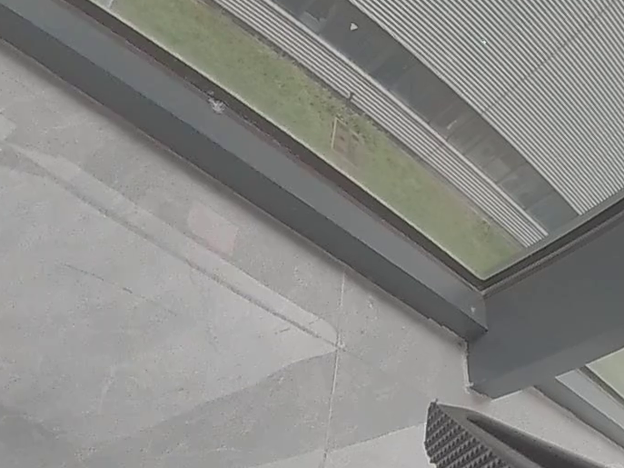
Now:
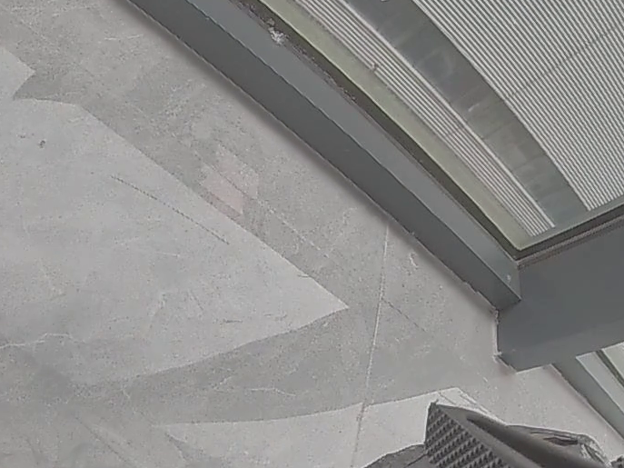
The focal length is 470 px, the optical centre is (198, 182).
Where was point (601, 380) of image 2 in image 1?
[586, 394]
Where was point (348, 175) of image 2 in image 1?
[299, 231]
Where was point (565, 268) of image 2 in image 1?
[527, 297]
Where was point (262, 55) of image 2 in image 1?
[203, 128]
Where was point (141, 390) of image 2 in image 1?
[98, 460]
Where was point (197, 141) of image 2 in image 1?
[143, 218]
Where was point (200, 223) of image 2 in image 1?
[149, 297]
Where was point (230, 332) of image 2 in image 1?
[183, 399]
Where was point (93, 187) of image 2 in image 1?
[43, 275]
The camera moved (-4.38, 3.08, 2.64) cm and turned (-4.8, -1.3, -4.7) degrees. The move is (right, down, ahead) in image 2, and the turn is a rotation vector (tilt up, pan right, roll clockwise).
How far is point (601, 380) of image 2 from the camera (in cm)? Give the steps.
Match in image 1: (586, 394)
Lens distortion: too large to triangulate
Depth by eye ≈ 67.0 cm
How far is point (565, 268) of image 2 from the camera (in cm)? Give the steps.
Match in image 1: (527, 297)
Lens distortion: too large to triangulate
Depth by eye ≈ 51.9 cm
